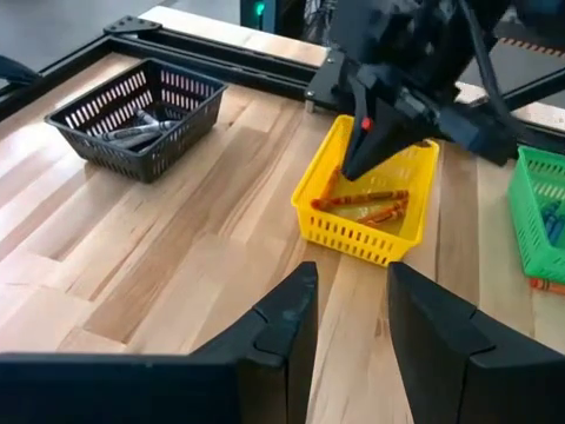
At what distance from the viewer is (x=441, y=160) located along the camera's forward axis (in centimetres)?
46.7

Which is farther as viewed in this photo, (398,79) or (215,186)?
(215,186)

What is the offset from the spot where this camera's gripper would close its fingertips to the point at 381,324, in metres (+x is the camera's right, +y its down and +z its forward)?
(0.062, 0.074, 0.203)

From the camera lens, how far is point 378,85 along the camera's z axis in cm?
27.8

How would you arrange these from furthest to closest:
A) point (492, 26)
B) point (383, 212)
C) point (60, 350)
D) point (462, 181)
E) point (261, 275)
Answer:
point (462, 181) > point (383, 212) > point (261, 275) > point (60, 350) > point (492, 26)

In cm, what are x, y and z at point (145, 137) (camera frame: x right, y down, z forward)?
(-15.0, -8.3, 43.8)

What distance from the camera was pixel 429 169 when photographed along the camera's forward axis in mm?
368

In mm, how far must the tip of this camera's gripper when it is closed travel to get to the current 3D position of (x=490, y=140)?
157

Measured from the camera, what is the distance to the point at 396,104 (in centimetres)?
27.2

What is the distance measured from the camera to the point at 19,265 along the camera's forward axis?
33.4cm

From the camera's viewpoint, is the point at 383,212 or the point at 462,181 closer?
the point at 383,212

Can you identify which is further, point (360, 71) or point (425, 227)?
point (425, 227)

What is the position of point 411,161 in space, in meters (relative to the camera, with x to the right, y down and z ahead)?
(0.143, -0.055, 0.410)

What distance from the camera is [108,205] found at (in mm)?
384

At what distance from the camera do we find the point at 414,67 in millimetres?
253

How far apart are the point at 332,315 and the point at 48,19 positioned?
10.298ft

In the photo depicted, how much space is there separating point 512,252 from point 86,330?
1.288 feet

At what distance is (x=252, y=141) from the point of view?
46.6 centimetres

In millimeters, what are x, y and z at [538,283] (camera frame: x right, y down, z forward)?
(245, 68, 339)

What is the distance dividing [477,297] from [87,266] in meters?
0.342

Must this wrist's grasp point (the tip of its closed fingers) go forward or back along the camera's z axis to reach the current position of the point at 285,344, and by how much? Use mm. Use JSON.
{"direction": "back", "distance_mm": 47}

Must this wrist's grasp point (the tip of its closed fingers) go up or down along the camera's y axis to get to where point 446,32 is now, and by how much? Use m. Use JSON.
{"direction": "up", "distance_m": 0.136}

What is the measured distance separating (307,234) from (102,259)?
17.8cm

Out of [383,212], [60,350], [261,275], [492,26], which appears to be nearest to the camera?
[492,26]

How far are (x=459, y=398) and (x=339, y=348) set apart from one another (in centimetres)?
24.9

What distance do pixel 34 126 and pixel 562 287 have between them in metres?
0.583

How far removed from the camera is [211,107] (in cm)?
44.3
